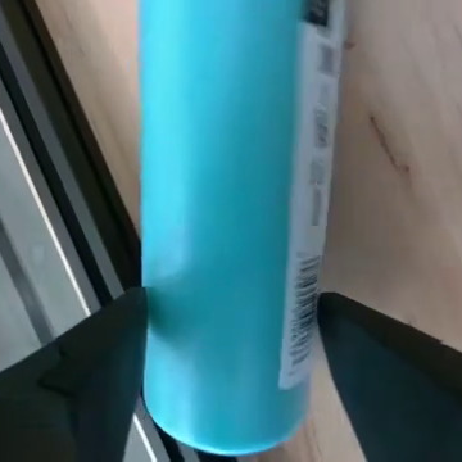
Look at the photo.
Input: Check the distance from my fingertips to the blue bottle near (238, 55). Reply in plain English.
Output: Distance from the claw tips to the blue bottle near (238, 55) is estimated at 2.4 in.
